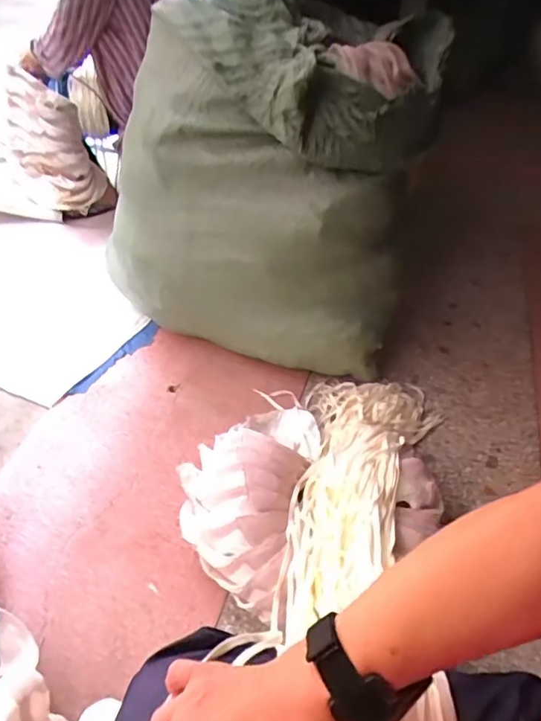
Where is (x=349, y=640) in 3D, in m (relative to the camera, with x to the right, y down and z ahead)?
(0.047, 0.165, 0.307)

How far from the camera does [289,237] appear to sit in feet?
3.412

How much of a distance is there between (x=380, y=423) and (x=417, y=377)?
0.809ft

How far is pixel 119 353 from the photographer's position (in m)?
1.250

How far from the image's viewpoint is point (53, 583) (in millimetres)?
866

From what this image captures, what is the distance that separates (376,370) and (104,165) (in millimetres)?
1298

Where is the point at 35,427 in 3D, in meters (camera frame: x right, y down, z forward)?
(-0.497, 0.142, 1.104)

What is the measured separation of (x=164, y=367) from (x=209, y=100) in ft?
1.913

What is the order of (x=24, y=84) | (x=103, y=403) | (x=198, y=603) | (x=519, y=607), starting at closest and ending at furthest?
1. (x=519, y=607)
2. (x=198, y=603)
3. (x=103, y=403)
4. (x=24, y=84)

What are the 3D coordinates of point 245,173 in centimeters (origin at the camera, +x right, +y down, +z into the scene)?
(-4.9, -36.6, 101.2)

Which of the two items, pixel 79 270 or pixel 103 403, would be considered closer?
pixel 103 403

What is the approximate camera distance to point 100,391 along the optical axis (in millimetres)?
1177

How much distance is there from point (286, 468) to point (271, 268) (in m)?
0.407

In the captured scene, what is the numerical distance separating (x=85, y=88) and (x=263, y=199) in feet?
2.840

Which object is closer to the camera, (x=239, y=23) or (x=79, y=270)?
(x=239, y=23)

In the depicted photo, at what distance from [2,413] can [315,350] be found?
27.29 inches

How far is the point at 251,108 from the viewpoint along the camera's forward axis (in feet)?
3.141

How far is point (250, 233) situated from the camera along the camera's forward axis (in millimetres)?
1038

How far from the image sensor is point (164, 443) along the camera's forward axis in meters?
1.079

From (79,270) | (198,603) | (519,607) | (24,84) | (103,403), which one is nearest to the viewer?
(519,607)

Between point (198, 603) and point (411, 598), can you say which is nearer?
point (411, 598)

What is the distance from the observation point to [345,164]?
100.1 centimetres

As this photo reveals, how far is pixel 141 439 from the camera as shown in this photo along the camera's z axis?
42.76 inches
